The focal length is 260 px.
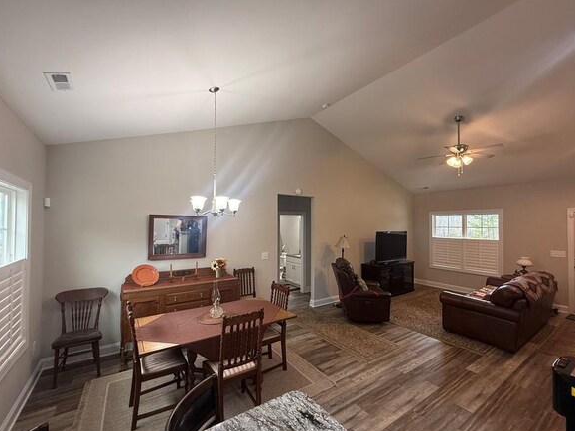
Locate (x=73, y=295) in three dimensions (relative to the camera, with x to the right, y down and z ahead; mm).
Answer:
(-2574, 971, 3188)

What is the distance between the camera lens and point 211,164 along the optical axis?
164 inches

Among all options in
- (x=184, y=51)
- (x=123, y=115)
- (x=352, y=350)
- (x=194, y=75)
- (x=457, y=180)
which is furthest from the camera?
(x=457, y=180)

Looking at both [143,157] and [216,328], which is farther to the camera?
[143,157]

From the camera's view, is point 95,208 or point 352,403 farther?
point 95,208

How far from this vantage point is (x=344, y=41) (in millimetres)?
2322

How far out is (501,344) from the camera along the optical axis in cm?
331

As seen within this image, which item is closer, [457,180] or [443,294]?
[443,294]

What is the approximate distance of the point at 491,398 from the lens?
2.41 m

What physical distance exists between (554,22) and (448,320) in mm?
3722

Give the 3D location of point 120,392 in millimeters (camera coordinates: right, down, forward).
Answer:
(-1692, 1807, 2642)

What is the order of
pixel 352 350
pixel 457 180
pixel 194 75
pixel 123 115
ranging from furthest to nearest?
1. pixel 457 180
2. pixel 352 350
3. pixel 123 115
4. pixel 194 75

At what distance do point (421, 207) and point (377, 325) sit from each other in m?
4.30

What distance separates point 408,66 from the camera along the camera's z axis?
328 centimetres

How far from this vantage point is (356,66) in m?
2.92

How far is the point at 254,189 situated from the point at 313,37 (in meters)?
2.74

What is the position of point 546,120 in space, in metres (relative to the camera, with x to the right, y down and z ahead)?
(3.70, -1.35, 3.57)

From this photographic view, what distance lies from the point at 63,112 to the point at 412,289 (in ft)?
23.4

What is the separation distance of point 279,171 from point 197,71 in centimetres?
268

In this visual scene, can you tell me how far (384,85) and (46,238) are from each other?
15.9ft

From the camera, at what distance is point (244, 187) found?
14.7ft

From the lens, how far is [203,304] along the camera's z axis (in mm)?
3581

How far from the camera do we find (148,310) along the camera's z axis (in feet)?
10.6
